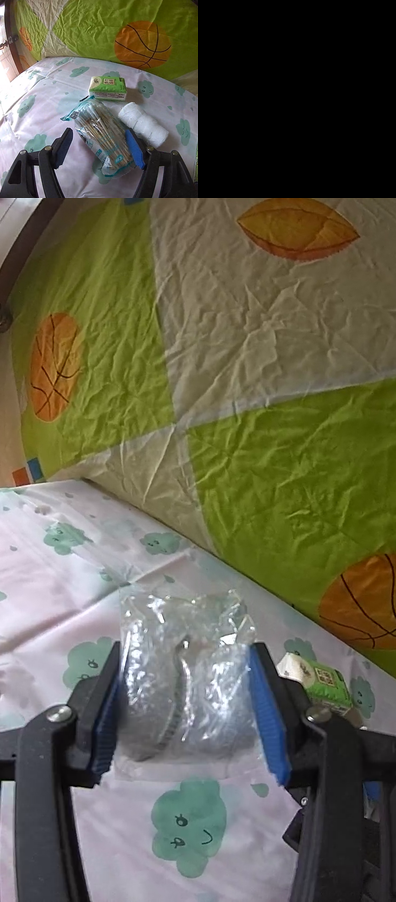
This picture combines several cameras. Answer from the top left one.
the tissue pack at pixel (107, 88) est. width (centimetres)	6.7
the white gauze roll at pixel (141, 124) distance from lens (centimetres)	11.4
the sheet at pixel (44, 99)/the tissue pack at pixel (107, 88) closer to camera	tissue pack
